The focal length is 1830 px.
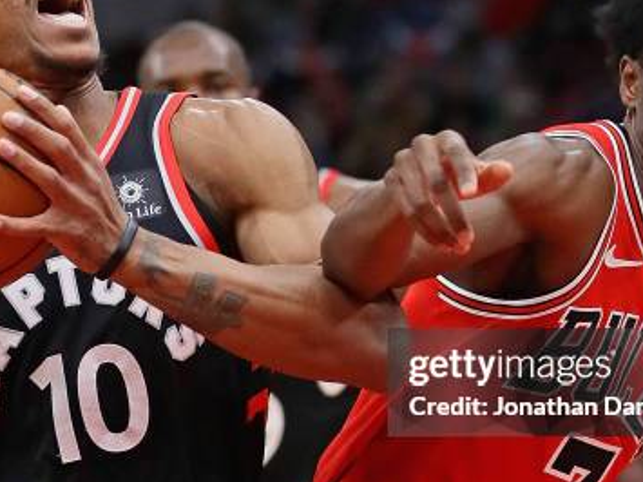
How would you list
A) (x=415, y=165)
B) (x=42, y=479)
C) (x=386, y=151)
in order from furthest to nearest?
(x=386, y=151) > (x=42, y=479) > (x=415, y=165)

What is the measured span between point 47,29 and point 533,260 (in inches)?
44.3

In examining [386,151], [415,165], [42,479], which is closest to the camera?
[415,165]

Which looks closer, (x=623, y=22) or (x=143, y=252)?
(x=143, y=252)

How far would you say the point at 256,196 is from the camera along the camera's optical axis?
3715 mm

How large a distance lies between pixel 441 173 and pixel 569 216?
29.0 inches

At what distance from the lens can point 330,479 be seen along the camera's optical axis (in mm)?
4129

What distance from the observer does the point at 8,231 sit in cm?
320

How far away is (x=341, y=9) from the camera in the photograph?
15.1 m

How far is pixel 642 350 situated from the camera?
4.04 meters

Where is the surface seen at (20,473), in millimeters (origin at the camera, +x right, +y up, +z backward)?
(-623, -483, -3785)

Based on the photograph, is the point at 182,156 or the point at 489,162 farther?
the point at 182,156

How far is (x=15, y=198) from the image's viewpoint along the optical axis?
10.6ft

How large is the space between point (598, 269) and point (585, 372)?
0.24 meters

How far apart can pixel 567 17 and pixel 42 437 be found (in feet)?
33.6

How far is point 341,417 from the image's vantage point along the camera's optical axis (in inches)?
201

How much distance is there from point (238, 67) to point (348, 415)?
6.20 feet

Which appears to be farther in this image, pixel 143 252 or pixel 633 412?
pixel 633 412

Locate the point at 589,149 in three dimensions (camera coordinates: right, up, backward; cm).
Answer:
(57, 19, -390)

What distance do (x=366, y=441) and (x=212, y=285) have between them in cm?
78

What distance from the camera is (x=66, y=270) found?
380 cm

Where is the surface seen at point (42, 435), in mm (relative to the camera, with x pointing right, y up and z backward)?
(-574, -400, -3755)

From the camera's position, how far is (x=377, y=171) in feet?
41.0
